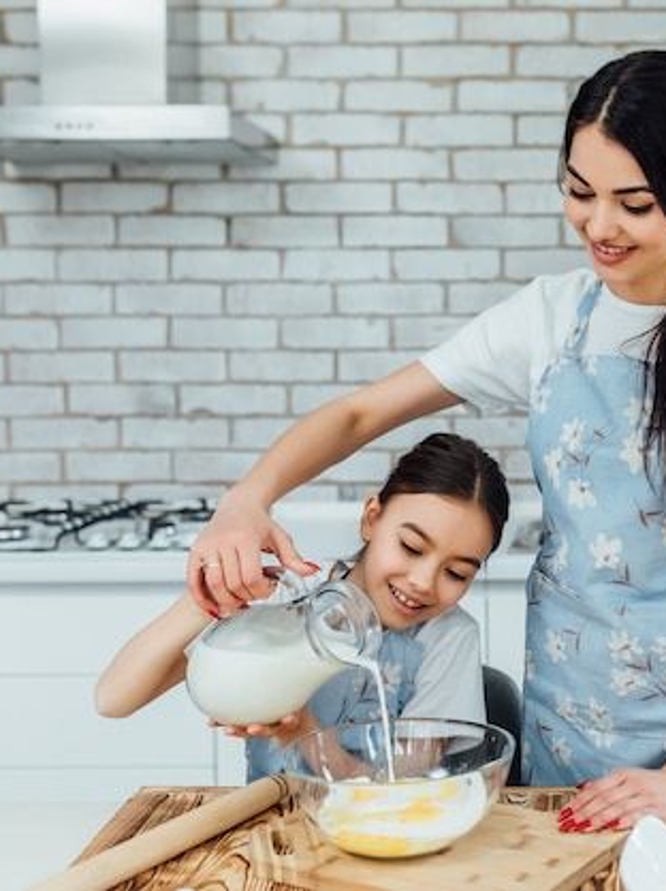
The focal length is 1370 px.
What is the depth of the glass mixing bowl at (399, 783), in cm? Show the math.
Edge pixels: (284, 770), (509, 770)
Physical size ~ 18.6 cm
Apparent size = 509 - 284 = 225 px
Distance = focal length * physical size / apparent size = 1370 * 18.6 / 225 = 113.3 cm
